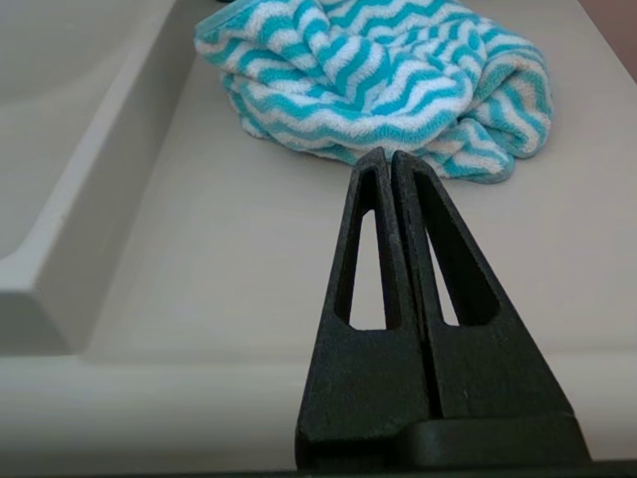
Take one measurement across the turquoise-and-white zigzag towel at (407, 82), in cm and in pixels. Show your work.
Real size ≈ 23.5 cm
Endpoints: (206, 19), (549, 127)
Size in the image = √((549 − 206)² + (127 − 19)²) = 360 px
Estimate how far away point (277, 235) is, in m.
0.331
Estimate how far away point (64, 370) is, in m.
0.276
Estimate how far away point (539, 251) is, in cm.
31.2
